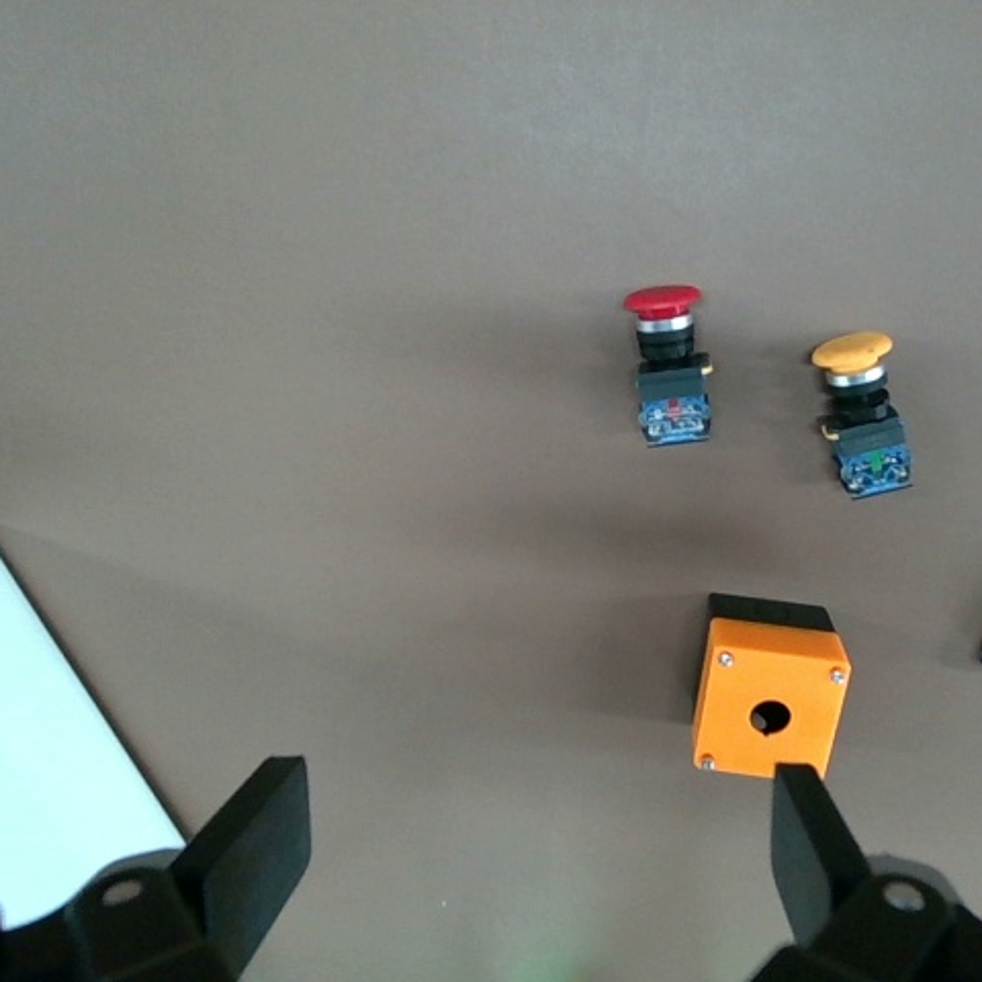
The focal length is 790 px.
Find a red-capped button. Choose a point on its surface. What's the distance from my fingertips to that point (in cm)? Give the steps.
Where the fingertips would meet: at (548, 782), depth ≈ 16.4 cm
Red-capped button: at (657, 301), depth ≈ 38.3 cm
Ahead = object depth - fingertip depth = 38.3 - 16.4 = 21.9 cm
Right of the fingertips ≈ 3.8 cm
Down from the fingertips ≈ -15.3 cm
Total distance = √(ahead² + right² + down²) = √(21.9² + 3.8² + (-15.3)²) = 27.0 cm
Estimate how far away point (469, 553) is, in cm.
47.2
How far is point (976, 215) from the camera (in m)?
0.387
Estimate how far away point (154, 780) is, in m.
0.552
